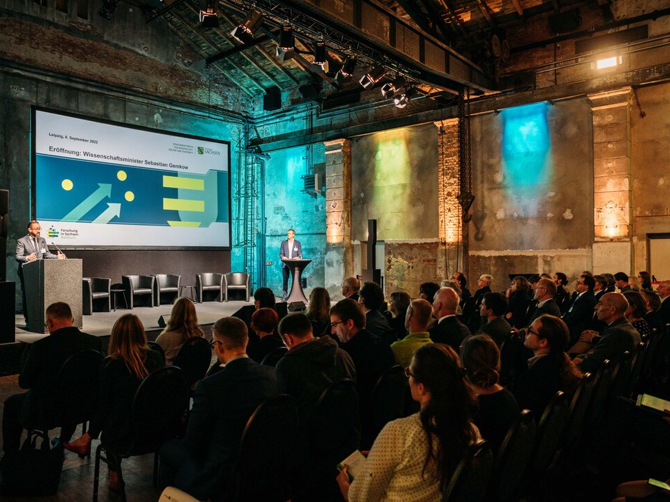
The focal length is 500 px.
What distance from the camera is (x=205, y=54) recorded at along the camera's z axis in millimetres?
13814

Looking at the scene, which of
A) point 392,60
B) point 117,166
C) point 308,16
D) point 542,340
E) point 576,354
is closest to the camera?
point 542,340

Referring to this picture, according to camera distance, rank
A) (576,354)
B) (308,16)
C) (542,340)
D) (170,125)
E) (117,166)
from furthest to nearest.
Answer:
(170,125), (117,166), (308,16), (576,354), (542,340)

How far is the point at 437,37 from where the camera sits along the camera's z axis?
1115 centimetres

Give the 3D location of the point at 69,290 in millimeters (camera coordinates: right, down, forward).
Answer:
(-3694, 552, 6884)

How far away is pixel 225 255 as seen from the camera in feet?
44.5

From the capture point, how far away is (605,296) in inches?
156

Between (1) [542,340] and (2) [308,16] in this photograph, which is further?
(2) [308,16]

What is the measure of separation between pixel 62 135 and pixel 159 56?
3974 millimetres

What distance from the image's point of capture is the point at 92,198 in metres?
10.6

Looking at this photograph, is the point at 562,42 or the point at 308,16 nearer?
the point at 308,16

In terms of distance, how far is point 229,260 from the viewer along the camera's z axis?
13.6m

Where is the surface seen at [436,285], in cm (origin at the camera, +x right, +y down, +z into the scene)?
(119, 41, 589)

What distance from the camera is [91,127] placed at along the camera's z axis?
10.5 meters

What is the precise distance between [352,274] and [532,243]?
4.48 m

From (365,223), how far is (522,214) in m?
3.99

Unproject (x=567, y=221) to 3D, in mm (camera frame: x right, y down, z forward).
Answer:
(4776, -603, 10414)

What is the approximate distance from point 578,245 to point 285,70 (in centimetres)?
881

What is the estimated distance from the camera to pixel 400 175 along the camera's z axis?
41.6 feet

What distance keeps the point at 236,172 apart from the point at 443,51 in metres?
7.18

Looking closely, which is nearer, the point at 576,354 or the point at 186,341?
the point at 186,341

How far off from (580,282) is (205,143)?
31.1 feet

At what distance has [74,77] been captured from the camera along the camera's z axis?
36.3ft
